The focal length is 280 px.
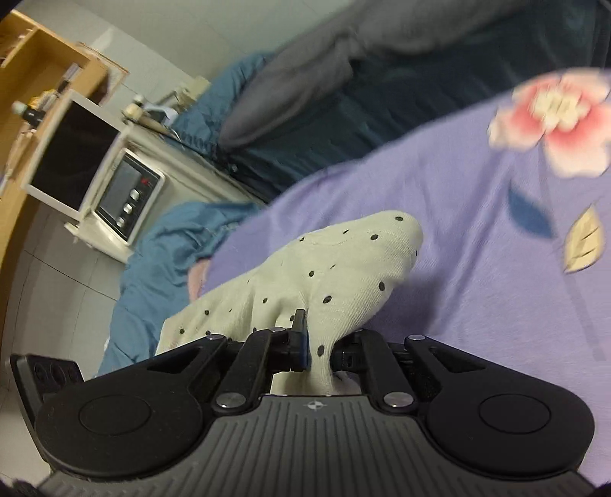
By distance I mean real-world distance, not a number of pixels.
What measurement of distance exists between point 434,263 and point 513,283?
0.07 m

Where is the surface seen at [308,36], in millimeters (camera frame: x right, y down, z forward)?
(-30, -896, 960)

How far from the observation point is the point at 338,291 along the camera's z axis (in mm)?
114

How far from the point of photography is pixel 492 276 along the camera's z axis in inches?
6.71

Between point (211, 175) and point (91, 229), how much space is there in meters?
0.41

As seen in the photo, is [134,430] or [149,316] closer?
[134,430]

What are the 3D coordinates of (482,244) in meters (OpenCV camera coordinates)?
(0.125, -0.004, 0.188)

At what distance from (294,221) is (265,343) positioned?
27.2cm

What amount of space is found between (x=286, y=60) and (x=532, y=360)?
1.17 metres

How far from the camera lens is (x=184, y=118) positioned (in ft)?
4.04

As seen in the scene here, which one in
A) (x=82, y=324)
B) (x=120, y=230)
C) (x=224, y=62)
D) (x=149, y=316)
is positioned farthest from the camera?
(x=224, y=62)

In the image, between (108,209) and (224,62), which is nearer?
(108,209)

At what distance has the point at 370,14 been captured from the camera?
59.7cm

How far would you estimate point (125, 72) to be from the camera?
1.42 metres

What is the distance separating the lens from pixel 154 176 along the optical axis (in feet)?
2.17

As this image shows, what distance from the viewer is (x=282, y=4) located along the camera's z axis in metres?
1.03

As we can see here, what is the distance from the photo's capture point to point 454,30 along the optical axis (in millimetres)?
376

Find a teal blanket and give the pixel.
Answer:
(160,264)
